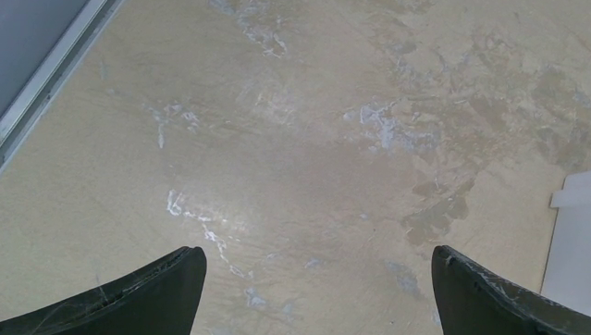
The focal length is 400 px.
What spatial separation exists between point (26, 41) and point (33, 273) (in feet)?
0.553

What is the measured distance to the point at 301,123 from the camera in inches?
12.09

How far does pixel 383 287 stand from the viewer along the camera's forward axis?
0.287 m

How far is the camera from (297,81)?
1.028 ft

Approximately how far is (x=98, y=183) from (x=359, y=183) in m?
0.185

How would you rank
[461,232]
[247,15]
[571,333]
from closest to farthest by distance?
[571,333] → [461,232] → [247,15]

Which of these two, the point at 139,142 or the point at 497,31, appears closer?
the point at 139,142

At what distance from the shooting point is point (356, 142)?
30.7 cm

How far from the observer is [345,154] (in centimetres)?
30.5

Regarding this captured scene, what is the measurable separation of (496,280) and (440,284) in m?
0.032

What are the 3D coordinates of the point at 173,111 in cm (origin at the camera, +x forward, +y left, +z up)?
(30.2, 8.7, 4.0)

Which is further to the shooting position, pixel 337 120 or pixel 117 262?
pixel 337 120

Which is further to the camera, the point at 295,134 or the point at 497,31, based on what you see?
the point at 497,31

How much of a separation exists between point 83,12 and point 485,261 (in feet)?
1.207

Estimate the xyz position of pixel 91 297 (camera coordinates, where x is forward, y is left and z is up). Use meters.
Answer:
(0.095, 0.047, -0.030)

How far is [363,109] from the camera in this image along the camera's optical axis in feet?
1.027

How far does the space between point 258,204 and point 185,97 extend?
95 mm

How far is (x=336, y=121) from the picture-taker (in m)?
0.310

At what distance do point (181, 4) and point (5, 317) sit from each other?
0.810ft

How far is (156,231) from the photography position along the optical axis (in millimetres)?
284

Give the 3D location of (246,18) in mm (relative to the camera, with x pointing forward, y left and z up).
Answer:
(320, 37, 115)

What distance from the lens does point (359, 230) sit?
29.4cm

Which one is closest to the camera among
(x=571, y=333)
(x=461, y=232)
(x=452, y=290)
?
(x=571, y=333)
